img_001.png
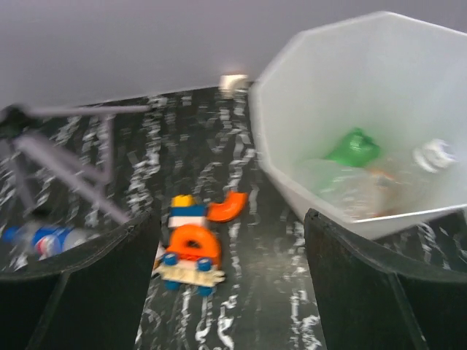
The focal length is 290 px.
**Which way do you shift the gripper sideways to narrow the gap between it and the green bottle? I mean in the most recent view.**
right

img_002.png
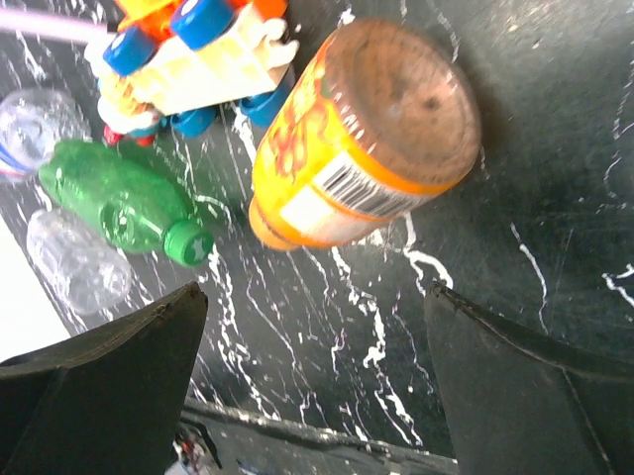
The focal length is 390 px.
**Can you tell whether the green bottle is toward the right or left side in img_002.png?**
left

